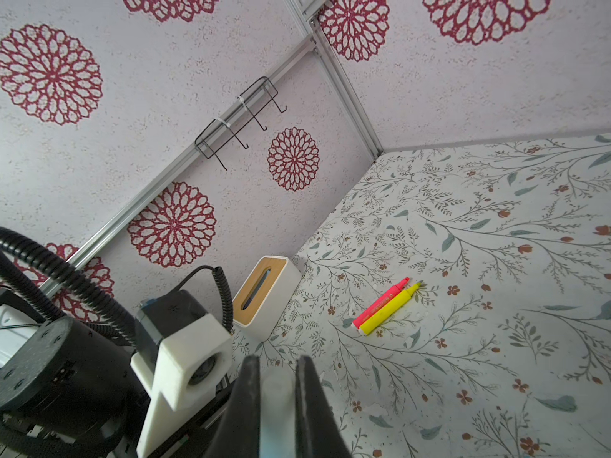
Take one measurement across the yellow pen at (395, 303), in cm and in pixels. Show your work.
Real size ≈ 11.8 cm
Opposite edges: (362, 332), (420, 283)
Size in the image = √((420 - 362)² + (332 - 283)²) = 76 px
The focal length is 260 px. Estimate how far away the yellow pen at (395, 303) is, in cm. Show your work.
Distance = focal length · real size / size in the image = 260 · 11.8 / 76 = 40.4 cm
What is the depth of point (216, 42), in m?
0.62
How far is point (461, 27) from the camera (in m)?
0.47
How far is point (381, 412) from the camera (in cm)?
33.4
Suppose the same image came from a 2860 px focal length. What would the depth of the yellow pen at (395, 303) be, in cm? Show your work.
Distance = focal length · real size / size in the image = 2860 · 11.8 / 76 = 444.1 cm
